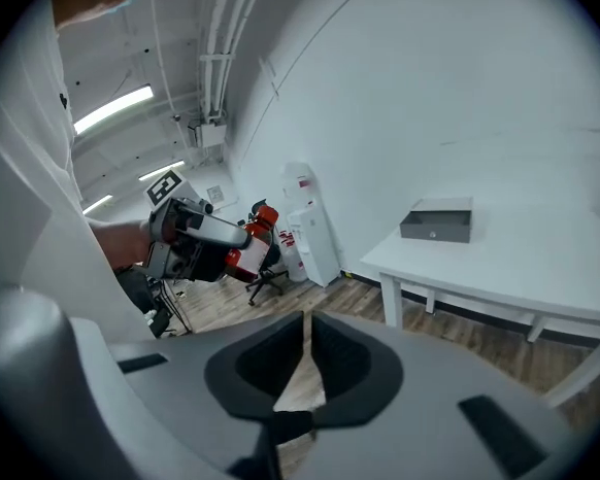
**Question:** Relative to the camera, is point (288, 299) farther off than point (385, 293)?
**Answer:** yep

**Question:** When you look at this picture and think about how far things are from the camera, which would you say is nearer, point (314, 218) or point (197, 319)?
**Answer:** The nearer one is point (314, 218).

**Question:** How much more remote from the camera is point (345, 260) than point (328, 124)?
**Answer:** Approximately 0.48 m.

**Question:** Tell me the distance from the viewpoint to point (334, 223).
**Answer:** It's 1.24 m away.

